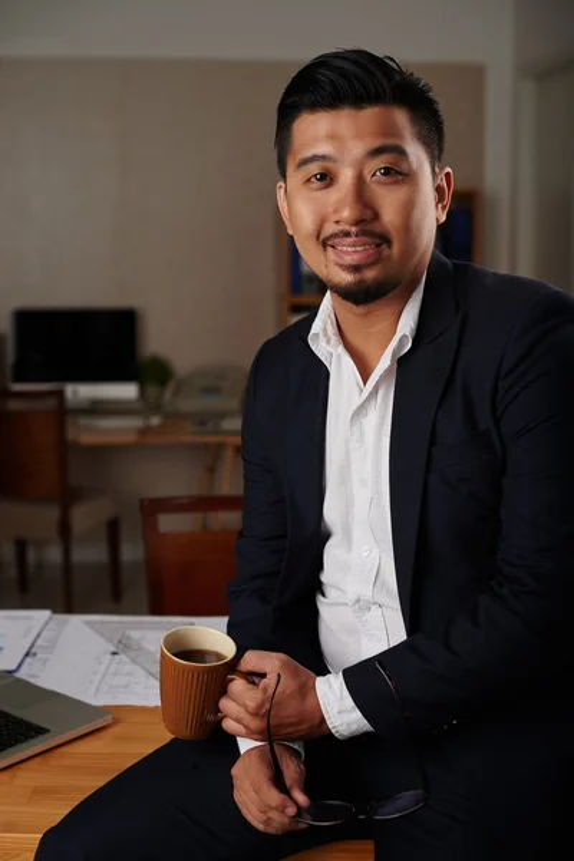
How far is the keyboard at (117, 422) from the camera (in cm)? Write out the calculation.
Endpoints: (75, 423), (160, 421)
True size: about 40.0 cm
Size in pixels = sqrt((160 - 75)^2 + (423 - 421)^2) = 85 px
Focal length: about 970 px
Distance from the camera = focal length * true size / size in pixels = 970 * 40.0 / 85 = 456.5 cm
